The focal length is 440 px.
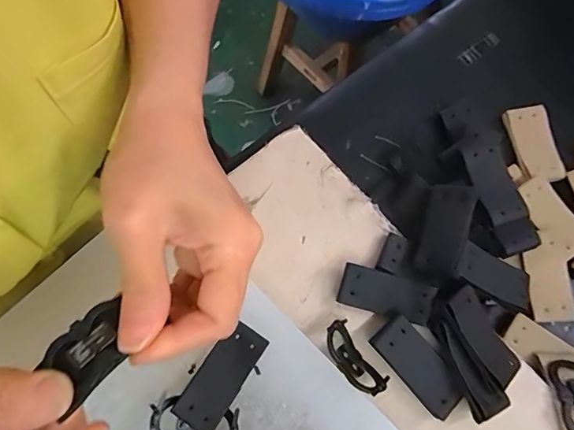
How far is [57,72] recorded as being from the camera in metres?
0.21

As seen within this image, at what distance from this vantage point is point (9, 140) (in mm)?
211

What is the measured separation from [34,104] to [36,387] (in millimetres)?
131

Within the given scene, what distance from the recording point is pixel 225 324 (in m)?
0.19

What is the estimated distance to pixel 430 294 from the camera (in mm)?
283

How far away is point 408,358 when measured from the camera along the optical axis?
0.904 ft

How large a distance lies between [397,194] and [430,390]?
0.14 meters

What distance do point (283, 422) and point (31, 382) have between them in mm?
140

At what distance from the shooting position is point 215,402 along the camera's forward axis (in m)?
0.25

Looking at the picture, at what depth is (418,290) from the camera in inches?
11.19

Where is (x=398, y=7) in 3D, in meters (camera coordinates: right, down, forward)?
(0.114, -0.213, 0.450)

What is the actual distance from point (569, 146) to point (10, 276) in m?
0.42

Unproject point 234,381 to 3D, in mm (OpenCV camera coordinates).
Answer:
(-31, 97, 256)

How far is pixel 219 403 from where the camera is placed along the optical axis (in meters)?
0.25

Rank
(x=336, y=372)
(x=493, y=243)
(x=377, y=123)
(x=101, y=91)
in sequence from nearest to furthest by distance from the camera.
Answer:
(x=101, y=91)
(x=336, y=372)
(x=493, y=243)
(x=377, y=123)

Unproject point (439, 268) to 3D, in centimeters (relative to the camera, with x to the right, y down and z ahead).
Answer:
(10.0, 3.5, 28.8)

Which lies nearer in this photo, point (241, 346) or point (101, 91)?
point (101, 91)

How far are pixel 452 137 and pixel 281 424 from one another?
252 mm

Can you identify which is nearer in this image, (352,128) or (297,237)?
(297,237)

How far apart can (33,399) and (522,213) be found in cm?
29.6

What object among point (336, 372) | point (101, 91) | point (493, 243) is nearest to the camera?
point (101, 91)

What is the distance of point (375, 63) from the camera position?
1.357 ft

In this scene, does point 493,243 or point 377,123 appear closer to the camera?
point 493,243
